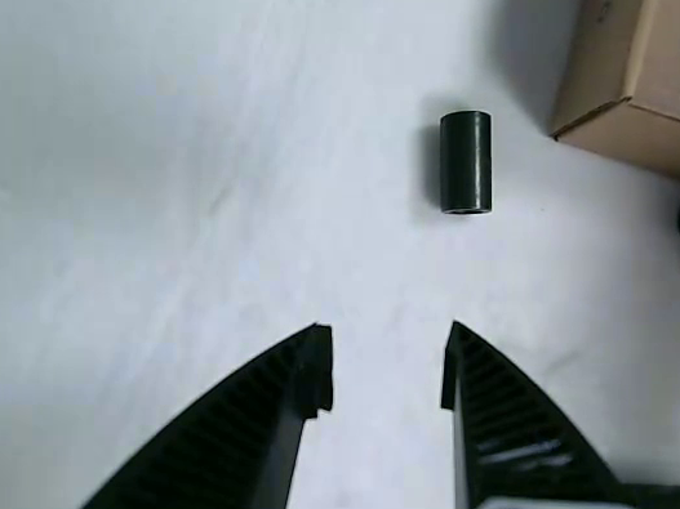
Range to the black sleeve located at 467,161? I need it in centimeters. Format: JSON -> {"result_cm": 21.0}
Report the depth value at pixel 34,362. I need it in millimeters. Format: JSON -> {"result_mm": 212}
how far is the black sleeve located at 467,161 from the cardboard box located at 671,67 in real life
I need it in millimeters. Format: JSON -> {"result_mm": 109}
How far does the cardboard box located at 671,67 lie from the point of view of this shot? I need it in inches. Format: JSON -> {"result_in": 9.5}
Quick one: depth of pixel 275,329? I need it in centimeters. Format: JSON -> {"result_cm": 21.8}
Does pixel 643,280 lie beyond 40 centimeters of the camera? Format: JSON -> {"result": false}
